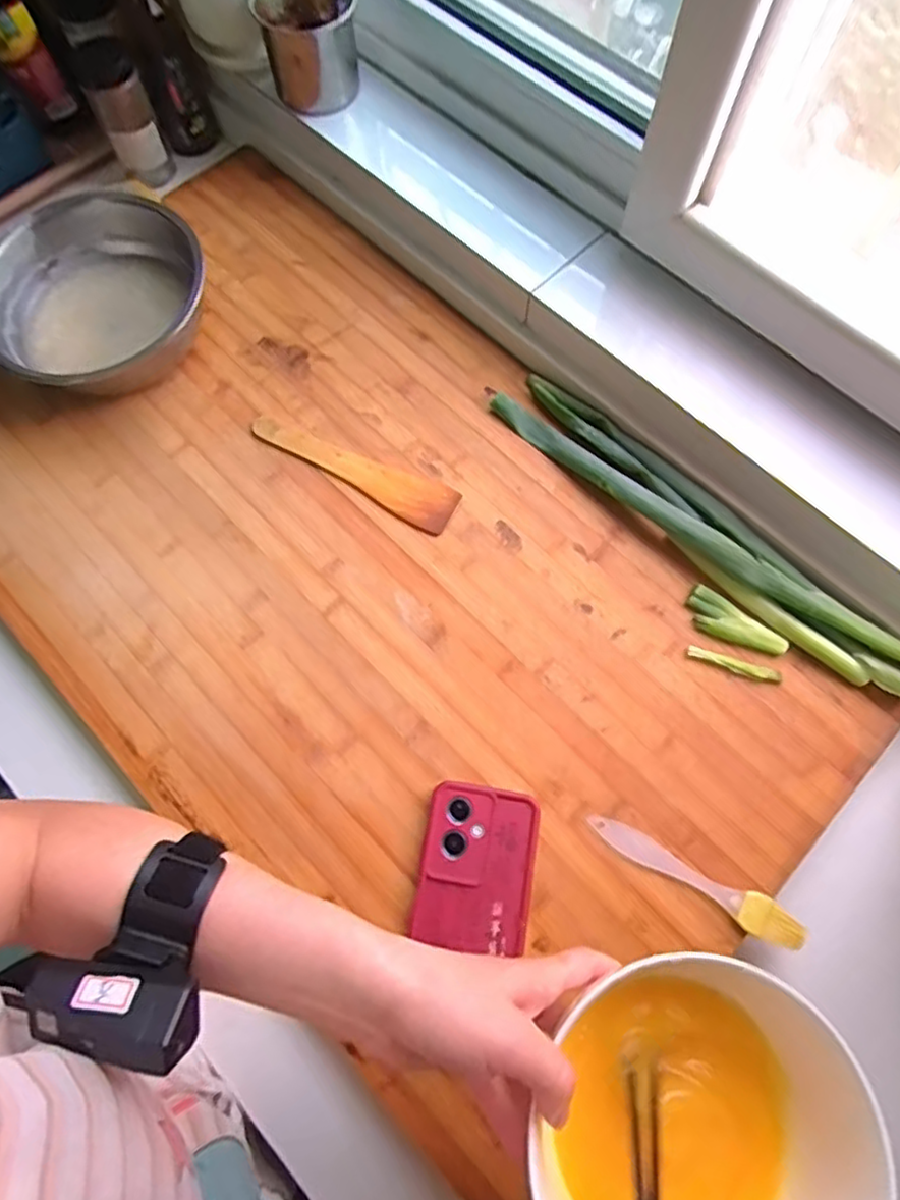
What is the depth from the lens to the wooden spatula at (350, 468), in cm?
57.7
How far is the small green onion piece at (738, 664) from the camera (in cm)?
52.0
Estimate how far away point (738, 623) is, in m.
0.524
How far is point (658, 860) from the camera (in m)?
0.459
